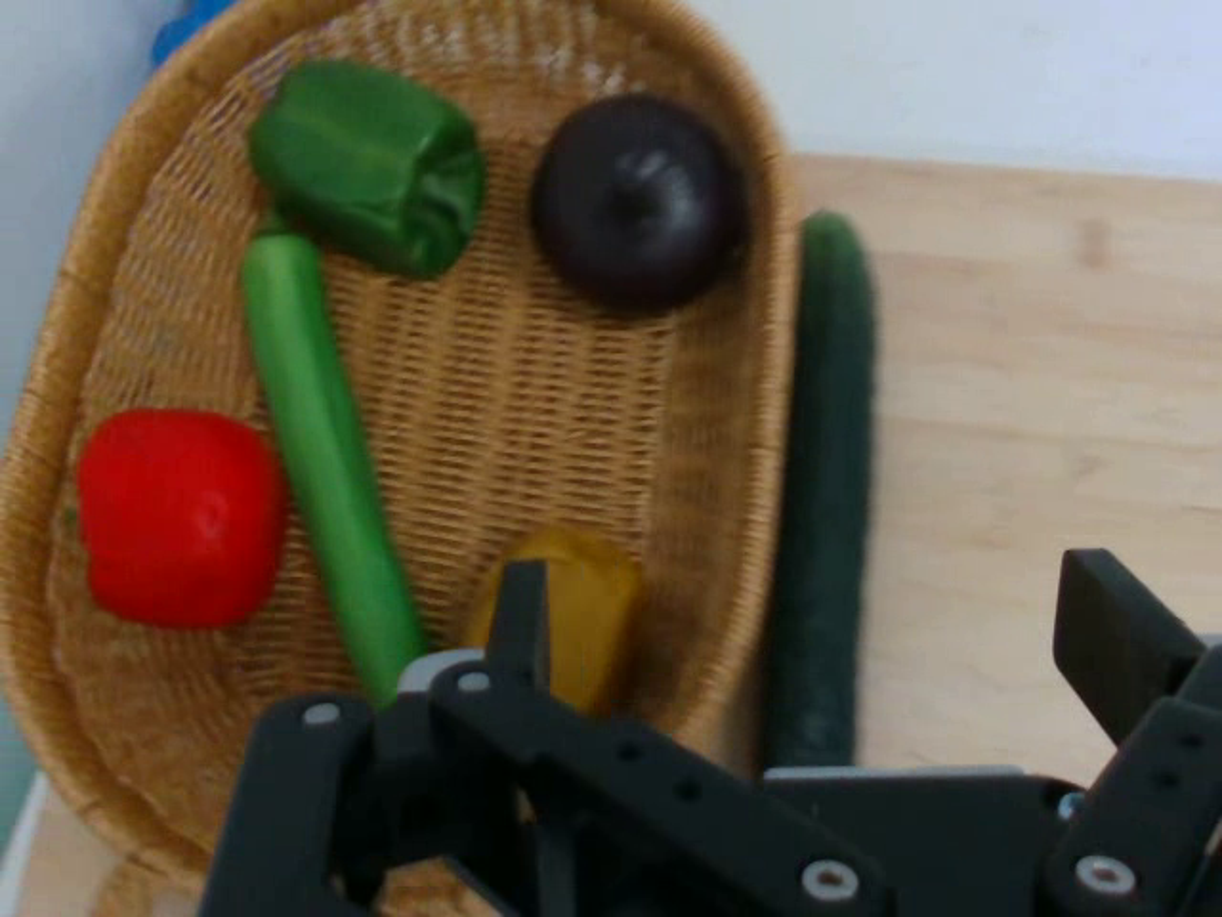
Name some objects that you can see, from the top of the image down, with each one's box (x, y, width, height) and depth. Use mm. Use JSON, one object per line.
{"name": "wicker basket", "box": [0, 0, 796, 888], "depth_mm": 463}
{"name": "green bell pepper", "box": [248, 61, 239, 218], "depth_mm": 438}
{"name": "dark purple eggplant", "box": [533, 94, 214, 217], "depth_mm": 414}
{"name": "dark green cucumber", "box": [762, 212, 114, 554], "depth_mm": 403}
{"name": "long green vegetable", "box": [242, 222, 184, 483], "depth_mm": 433}
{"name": "red bell pepper", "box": [76, 409, 212, 220], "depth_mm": 388}

